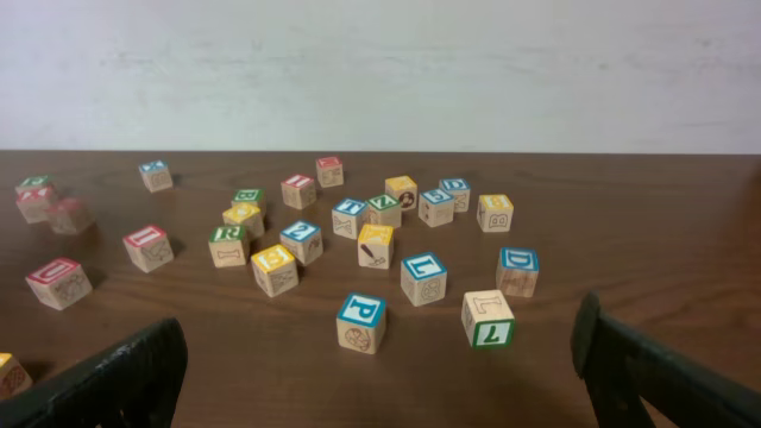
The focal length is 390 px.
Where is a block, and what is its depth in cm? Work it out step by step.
Location: (360, 320)
Edges: (355, 349), (367, 296)
Span in pixels = √((367 - 355)² + (349 - 296)²) = 54 px
Actual span ≈ 4.1 cm
Distance from the camera = focal length × actual span / span in pixels = 390 × 4.1 / 54 = 29.6 cm
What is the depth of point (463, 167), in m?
0.574
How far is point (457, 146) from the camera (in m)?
0.621
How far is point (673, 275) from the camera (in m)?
0.366
